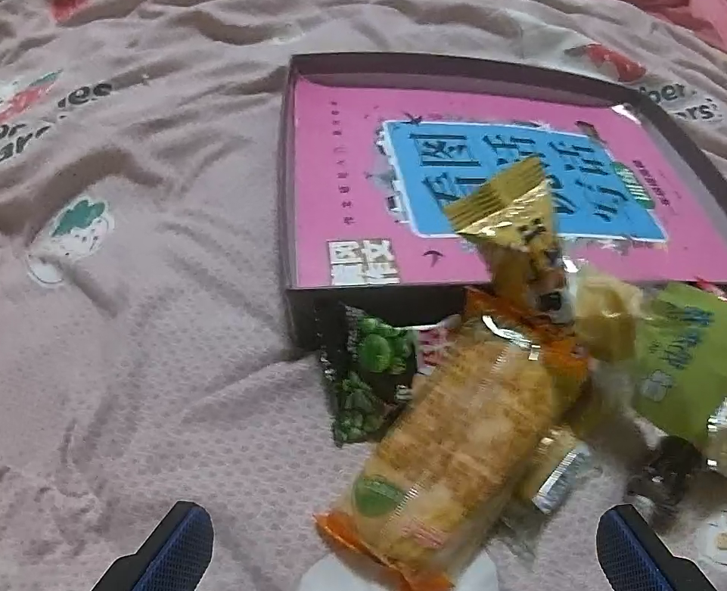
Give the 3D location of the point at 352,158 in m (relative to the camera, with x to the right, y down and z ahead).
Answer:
(-0.007, -0.082, 0.270)

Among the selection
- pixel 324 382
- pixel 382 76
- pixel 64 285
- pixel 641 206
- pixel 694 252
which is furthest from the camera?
pixel 382 76

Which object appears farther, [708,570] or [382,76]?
[382,76]

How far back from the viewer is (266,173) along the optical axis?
260 millimetres

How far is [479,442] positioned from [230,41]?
0.41 m

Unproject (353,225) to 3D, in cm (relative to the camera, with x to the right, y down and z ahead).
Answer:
(-0.5, -3.5, 23.3)

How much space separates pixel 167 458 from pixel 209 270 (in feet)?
0.29

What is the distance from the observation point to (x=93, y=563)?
13.0 centimetres

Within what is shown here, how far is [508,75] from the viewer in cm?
33.3

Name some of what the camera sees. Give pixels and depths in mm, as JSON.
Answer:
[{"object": "light green packet", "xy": [694, 358], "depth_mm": 139}, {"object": "gold-ended packet", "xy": [516, 227], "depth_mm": 144}, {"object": "shallow dark box", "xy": [393, 267], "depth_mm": 217}, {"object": "orange cracker pack", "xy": [463, 438], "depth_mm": 132}, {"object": "green pea bag", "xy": [369, 371], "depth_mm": 162}]

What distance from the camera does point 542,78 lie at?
335mm

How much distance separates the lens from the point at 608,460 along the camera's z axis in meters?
0.17

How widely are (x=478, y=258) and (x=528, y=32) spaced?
325 millimetres

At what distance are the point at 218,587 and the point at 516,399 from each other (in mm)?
116

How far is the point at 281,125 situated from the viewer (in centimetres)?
23.9

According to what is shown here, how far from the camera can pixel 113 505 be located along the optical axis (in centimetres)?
14.3

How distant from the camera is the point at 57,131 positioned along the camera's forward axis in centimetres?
26.4

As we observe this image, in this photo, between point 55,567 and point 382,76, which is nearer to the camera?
point 55,567
